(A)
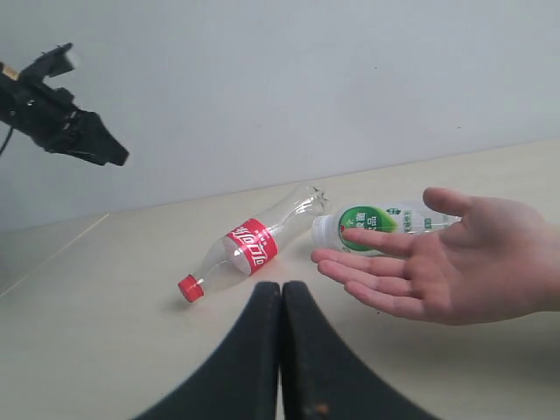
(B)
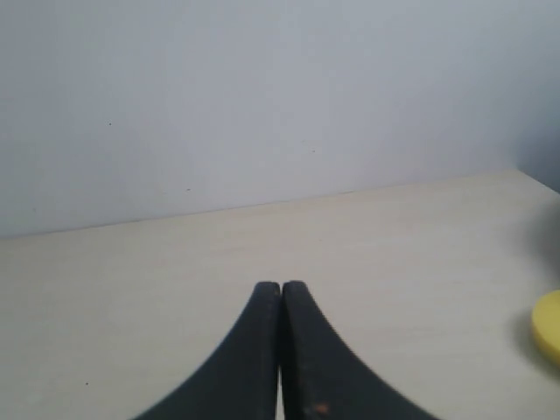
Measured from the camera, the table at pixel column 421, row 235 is 578 millimetres away.
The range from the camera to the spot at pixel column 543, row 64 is 664 millimetres.
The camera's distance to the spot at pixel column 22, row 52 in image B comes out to 600 millimetres.
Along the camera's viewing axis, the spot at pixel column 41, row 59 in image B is 605 millimetres out.
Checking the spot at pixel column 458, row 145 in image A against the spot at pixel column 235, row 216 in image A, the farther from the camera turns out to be the spot at pixel column 235, row 216 in image A.
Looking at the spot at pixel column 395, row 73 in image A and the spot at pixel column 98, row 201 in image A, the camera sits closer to the spot at pixel column 395, row 73 in image A.
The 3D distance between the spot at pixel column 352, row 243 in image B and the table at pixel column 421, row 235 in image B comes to 92 millimetres.
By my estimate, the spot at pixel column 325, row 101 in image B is 663 millimetres from the camera.
